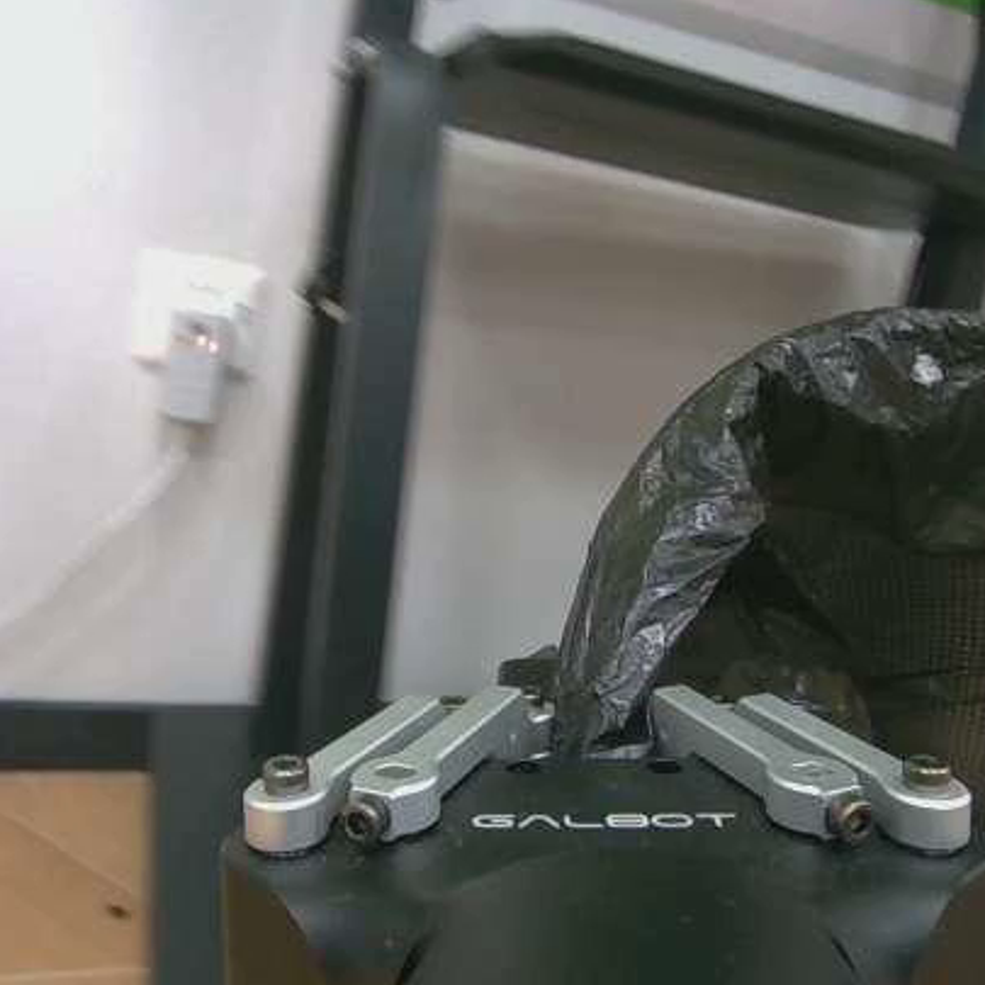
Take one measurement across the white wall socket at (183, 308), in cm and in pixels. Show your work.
Actual span ≈ 9.2 cm
Edge pixels: (136, 303), (259, 317)
Apparent span = sqrt((259 - 136)^2 + (317 - 303)^2) = 124 px
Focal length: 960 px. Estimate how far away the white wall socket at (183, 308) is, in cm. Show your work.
Depth = focal length * actual span / apparent span = 960 * 9.2 / 124 = 71.2 cm
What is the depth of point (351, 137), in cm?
60.6
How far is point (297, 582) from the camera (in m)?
0.671
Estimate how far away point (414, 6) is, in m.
0.603
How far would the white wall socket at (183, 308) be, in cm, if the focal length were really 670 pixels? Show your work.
Depth = focal length * actual span / apparent span = 670 * 9.2 / 124 = 49.7 cm
